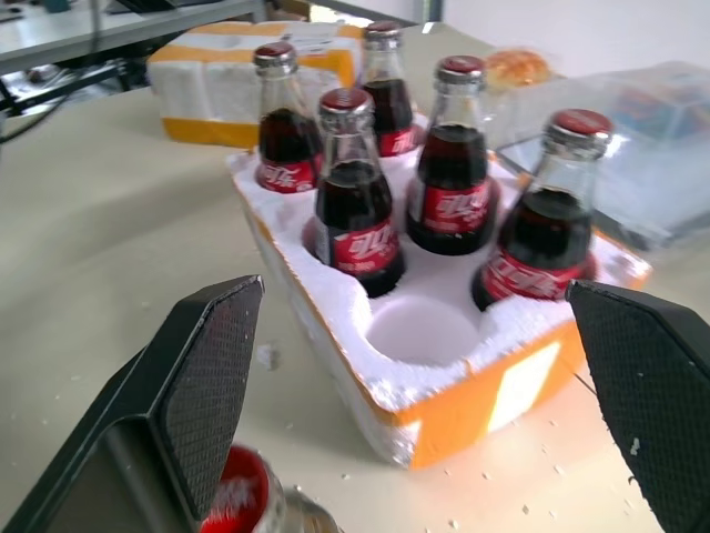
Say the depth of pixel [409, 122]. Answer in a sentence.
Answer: As far as I can tell, pixel [409, 122] is 345 millimeters from the camera.
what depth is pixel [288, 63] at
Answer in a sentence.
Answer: Pixel [288, 63] lies at roughly 285 millimeters from the camera.
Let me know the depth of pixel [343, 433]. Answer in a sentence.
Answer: The camera is separated from pixel [343, 433] by 290 millimeters.
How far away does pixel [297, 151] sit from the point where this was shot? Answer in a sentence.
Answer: Pixel [297, 151] sits 310 millimeters from the camera.
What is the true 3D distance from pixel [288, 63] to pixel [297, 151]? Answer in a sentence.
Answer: The actual distance between pixel [288, 63] and pixel [297, 151] is close to 57 millimeters.
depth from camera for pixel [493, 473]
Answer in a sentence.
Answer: Relative to the camera, pixel [493, 473] sits at a depth of 265 millimeters.
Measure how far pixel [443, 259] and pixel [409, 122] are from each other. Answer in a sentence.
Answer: The distance of pixel [443, 259] from pixel [409, 122] is about 122 millimeters.
